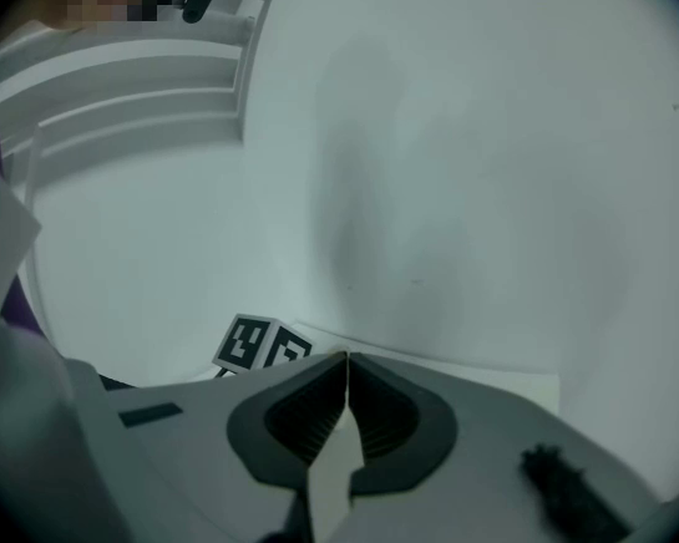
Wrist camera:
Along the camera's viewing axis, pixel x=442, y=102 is 172 millimetres out.
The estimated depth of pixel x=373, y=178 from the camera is 299 millimetres.
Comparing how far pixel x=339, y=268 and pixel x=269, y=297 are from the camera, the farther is pixel x=269, y=297.
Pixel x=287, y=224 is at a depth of 571 millimetres.
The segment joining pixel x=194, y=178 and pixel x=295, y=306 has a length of 636 millimetres.
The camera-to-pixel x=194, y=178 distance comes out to 576 millimetres.
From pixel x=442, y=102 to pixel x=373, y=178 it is 160 millimetres.
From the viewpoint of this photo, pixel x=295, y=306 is 726 millimetres away.
